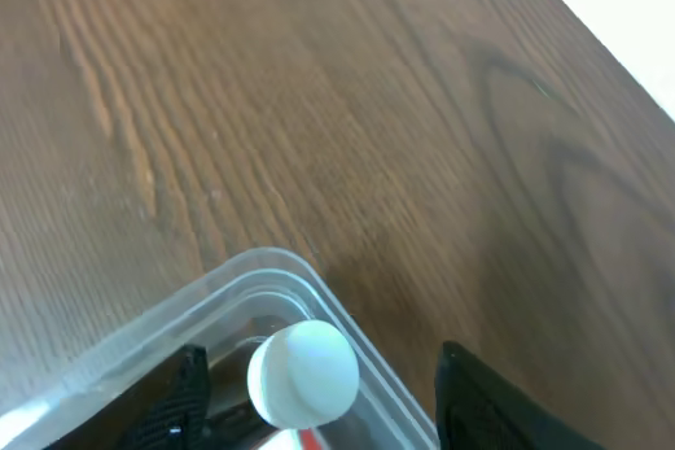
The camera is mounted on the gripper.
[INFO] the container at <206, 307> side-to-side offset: left 5.7 cm
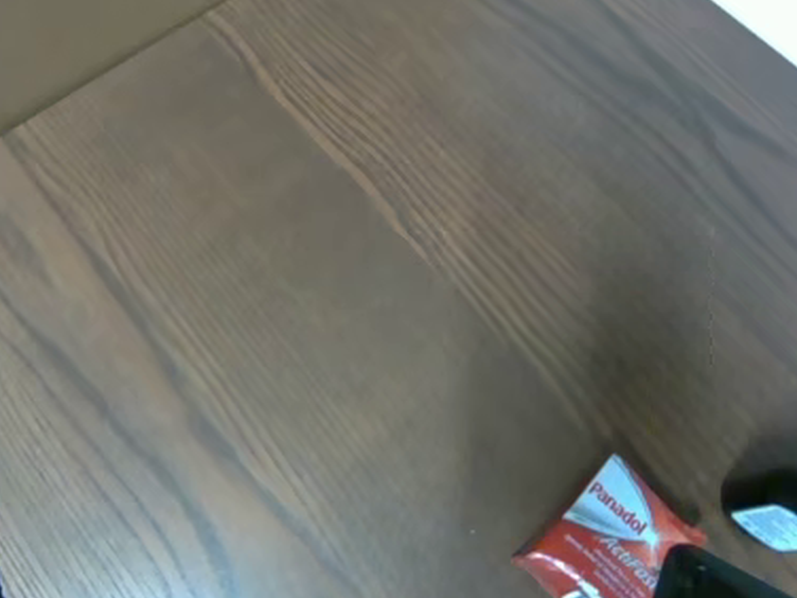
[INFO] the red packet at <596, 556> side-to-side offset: right 16.4 cm
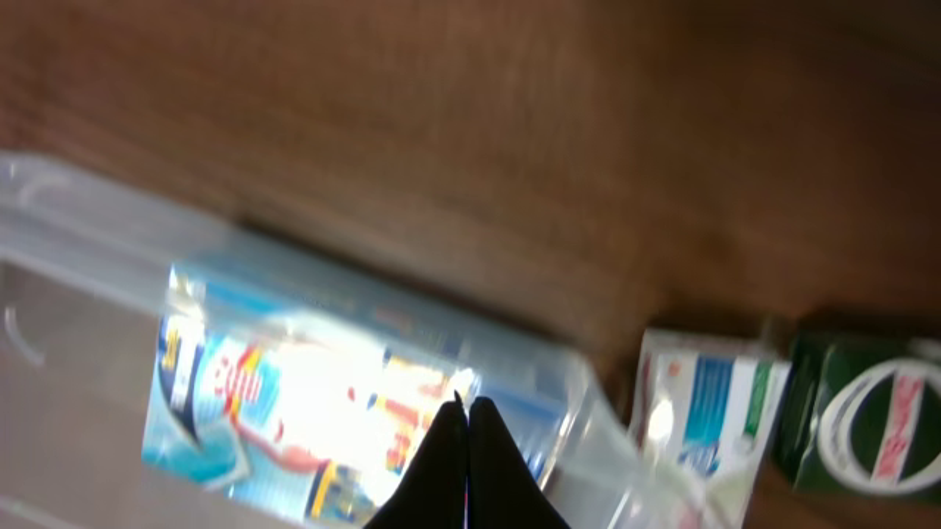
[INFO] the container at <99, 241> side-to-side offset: left 18.3 cm
